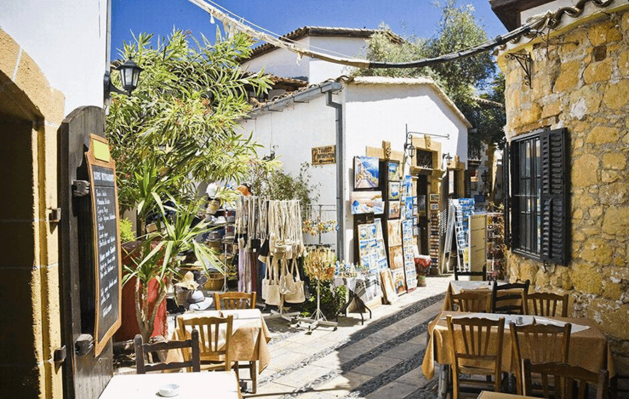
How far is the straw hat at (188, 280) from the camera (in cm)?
603.1
